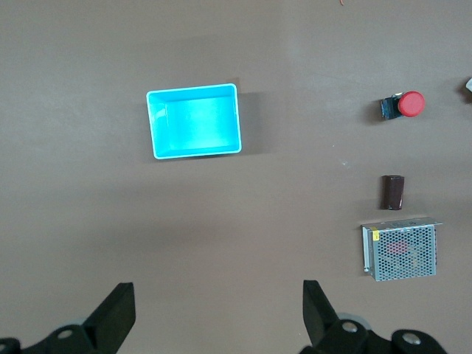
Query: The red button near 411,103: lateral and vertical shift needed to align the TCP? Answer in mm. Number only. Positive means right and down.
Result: 278, -156
